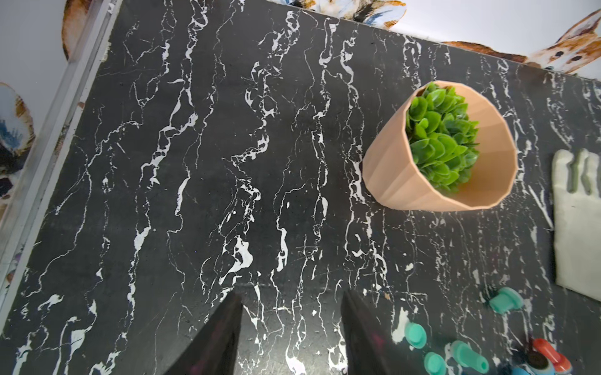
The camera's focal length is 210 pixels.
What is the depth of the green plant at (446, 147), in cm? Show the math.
Actual size ~ 11.3 cm
Edge pixels: (431, 82), (457, 190)
Size in the image = sqrt((457 - 431)**2 + (190 - 82)**2) = 111 px
Distance = focal length * actual size / size in the image = 210 * 11.3 / 111 = 21.4 cm
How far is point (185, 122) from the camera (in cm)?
29.6
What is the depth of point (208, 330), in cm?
7.0
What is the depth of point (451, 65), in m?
0.409
